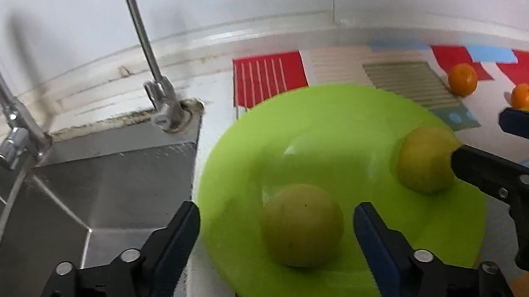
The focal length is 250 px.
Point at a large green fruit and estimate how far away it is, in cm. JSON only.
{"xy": [301, 219], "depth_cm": 12.6}
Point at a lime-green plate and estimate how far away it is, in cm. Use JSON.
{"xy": [335, 137], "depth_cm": 22.0}
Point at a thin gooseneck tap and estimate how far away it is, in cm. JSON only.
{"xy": [170, 116], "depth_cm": 25.2}
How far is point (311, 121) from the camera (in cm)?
23.1
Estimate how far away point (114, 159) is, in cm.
26.4
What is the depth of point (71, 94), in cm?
31.6
